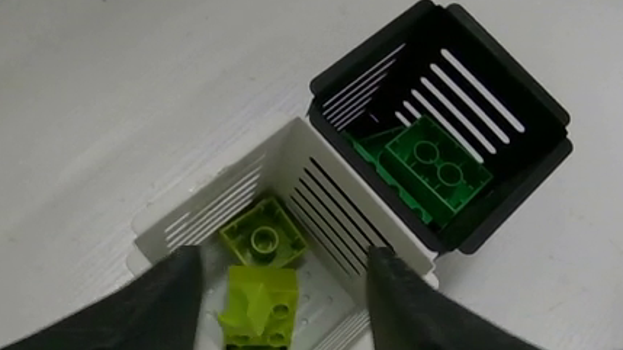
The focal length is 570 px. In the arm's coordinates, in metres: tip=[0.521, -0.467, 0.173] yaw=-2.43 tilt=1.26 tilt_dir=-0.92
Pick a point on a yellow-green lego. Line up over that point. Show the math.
Yellow-green lego: pixel (259, 317)
Going straight down, the gripper lands at: (247, 320)
Gap right in the picture ≈ 0.005 m
Gap up in the picture ≈ 0.001 m
Picture right, in the arm's axes = (cos(yaw), sin(yaw)) = (cos(-2.43), sin(-2.43)) = (-0.757, -0.653)
Picture up, in the arm's axes = (-sin(yaw), cos(yaw)) = (0.653, -0.757)
Move = gap right × picture right + gap up × picture up = 0.005 × (-0.757, -0.653) + 0.001 × (0.653, -0.757) = (-0.003, -0.004) m
New position = tip + move = (0.521, -0.467) + (-0.003, -0.004) = (0.518, -0.471) m
Distance to move = √((-0.003)² + (-0.004)²) = 0.005 m
Lined up before the move (within 0.02 m)? 0.005 < 0.02, so yes
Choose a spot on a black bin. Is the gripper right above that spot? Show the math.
Black bin: pixel (433, 64)
Going straight down, the gripper lands at: (247, 320)
Gap right in the picture ≈ 0.078 m
Gap up in the picture ≈ 0.110 m
Picture right, in the arm's axes = (cos(yaw), sin(yaw)) = (cos(-2.43), sin(-2.43)) = (-0.757, -0.653)
Picture up, in the arm's axes = (-sin(yaw), cos(yaw)) = (0.653, -0.757)
Move = gap right × picture right + gap up × picture up = 0.078 × (-0.757, -0.653) + 0.110 × (0.653, -0.757) = (0.013, -0.134) m
New position = tip + move = (0.521, -0.467) + (0.013, -0.134) = (0.534, -0.601) m
Distance to move = √(0.013² + (-0.134)²) = 0.135 m
Lined up (within 0.02 m)? 0.135 ≥ 0.02, so no
